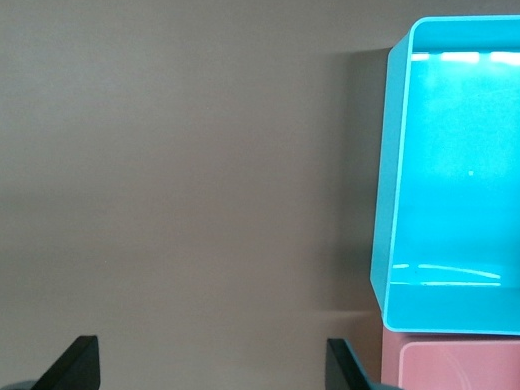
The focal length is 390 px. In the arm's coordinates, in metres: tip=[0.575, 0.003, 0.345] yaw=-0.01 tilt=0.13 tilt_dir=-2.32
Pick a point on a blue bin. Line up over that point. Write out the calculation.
Blue bin: at (466, 247)
Going straight down, the gripper lands at: (252, 197)
Error right in the picture ~ 0.275 m
Error up in the picture ~ -0.066 m
Picture right, in the arm's axes = (cos(yaw), sin(yaw)) = (cos(-0.01), sin(-0.01)) = (1.000, -0.010)
Picture up, in the arm's axes = (-sin(yaw), cos(yaw)) = (0.010, 1.000)
Move = error right * picture right + error up * picture up = 0.275 * (1.000, -0.010) + (-0.066) * (0.010, 1.000) = (0.274, -0.069) m
New position = tip + move = (0.575, 0.003) + (0.274, -0.069) = (0.849, -0.066) m
Distance to move = sqrt(0.274**2 + (-0.069)**2) = 0.283 m
Lined up before the move (within 0.02 m)? 0.283 >= 0.02, so no
